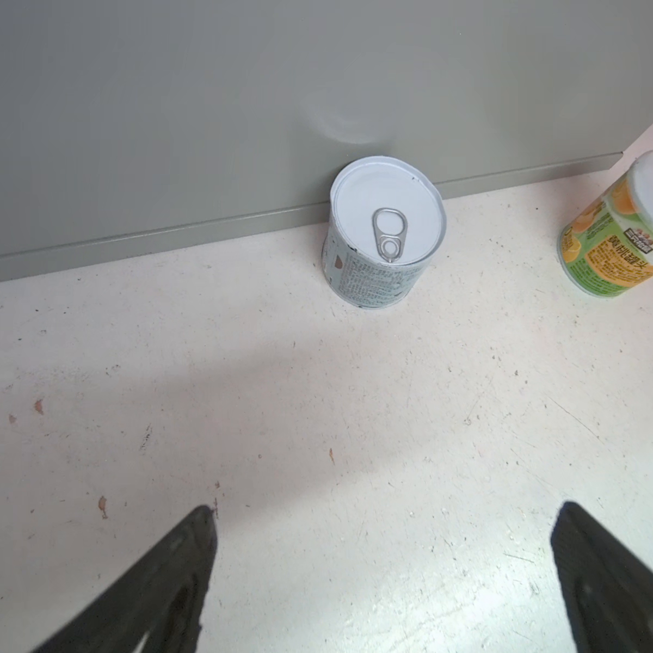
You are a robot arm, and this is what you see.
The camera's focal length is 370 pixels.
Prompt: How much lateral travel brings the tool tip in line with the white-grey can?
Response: 0.006 meters right.

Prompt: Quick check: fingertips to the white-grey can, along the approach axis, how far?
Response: ~0.162 meters.

